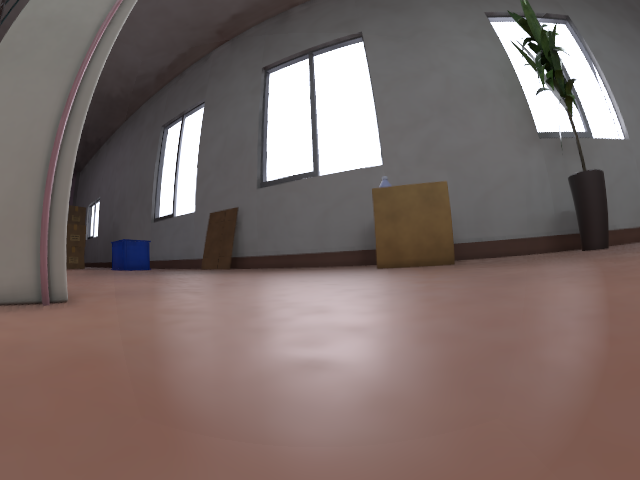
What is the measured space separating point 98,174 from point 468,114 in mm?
7071

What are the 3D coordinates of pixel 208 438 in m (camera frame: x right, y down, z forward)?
(-0.035, 0.062, 0.061)

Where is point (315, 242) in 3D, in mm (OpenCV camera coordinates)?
(-34, 19, 1986)

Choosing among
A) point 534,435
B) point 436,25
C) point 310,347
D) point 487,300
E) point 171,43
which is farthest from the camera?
point 171,43

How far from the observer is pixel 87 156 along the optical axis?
4991mm

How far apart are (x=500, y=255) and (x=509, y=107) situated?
1.061 m

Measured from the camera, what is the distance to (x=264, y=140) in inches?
92.33

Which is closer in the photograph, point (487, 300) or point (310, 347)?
point (310, 347)

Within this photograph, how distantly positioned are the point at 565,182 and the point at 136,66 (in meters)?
5.180

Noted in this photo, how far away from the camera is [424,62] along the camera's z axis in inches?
64.86

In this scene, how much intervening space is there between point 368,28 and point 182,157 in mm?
3233

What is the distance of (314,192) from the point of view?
6.597 feet

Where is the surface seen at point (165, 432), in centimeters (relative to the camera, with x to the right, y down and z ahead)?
(-5.1, 6.3, 6.0)

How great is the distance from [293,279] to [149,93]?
475.4cm

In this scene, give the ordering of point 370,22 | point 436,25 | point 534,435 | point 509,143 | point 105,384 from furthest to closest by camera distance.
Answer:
point 370,22 > point 436,25 > point 509,143 > point 105,384 > point 534,435

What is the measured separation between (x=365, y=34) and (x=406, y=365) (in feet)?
8.650

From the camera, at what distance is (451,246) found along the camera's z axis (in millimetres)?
1069

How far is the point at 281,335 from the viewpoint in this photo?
0.617 ft

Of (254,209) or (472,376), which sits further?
(254,209)

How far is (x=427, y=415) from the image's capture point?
0.071m

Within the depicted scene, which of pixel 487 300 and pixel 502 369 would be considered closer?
pixel 502 369

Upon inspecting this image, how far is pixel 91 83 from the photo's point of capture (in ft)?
0.881

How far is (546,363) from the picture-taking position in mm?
81
